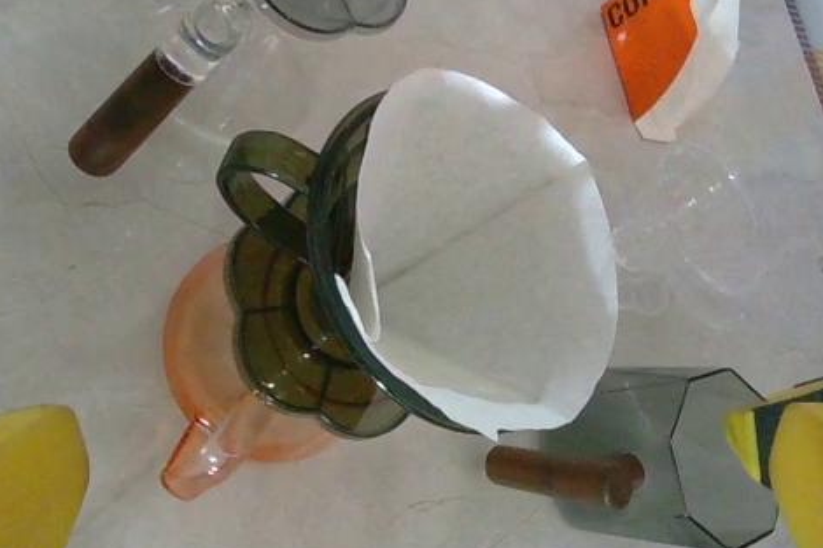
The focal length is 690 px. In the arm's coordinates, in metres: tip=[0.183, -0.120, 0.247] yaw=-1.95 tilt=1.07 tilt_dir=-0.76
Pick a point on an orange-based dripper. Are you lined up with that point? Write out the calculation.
Orange-based dripper: pixel (284, 340)
Going straight down, the gripper lands at: (86, 515)
Error right in the picture ≈ 0.036 m
Error up in the picture ≈ 0.052 m
Picture right, in the arm's axes = (cos(yaw), sin(yaw)) = (cos(-1.95), sin(-1.95)) = (-0.370, -0.929)
Picture up, in the arm's axes = (-sin(yaw), cos(yaw)) = (0.929, -0.370)
Move = error right × picture right + error up × picture up = 0.036 × (-0.370, -0.929) + 0.052 × (0.929, -0.370) = (0.035, -0.053) m
Goal = tip + move = (0.183, -0.120) + (0.035, -0.053) = (0.218, -0.173) m
Length of the move = √(0.035² + (-0.053)²) = 0.064 m
Lined up (within 0.02 m)? 0.064 ≥ 0.02, so no
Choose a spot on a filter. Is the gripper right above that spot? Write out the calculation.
Filter: pixel (468, 216)
Going straight down, the gripper lands at: (86, 515)
Error right in the picture ≈ 0.080 m
Error up in the picture ≈ 0.092 m
Picture right, in the arm's axes = (cos(yaw), sin(yaw)) = (cos(-1.95), sin(-1.95)) = (-0.370, -0.929)
Picture up, in the arm's axes = (-sin(yaw), cos(yaw)) = (0.929, -0.370)
Move = error right × picture right + error up × picture up = 0.080 × (-0.370, -0.929) + 0.092 × (0.929, -0.370) = (0.056, -0.108) m
Goal = tip + move = (0.183, -0.120) + (0.056, -0.108) = (0.239, -0.228) m
Length of the move = √(0.056² + (-0.108)²) = 0.122 m
Lined up (within 0.02 m)? 0.122 ≥ 0.02, so no
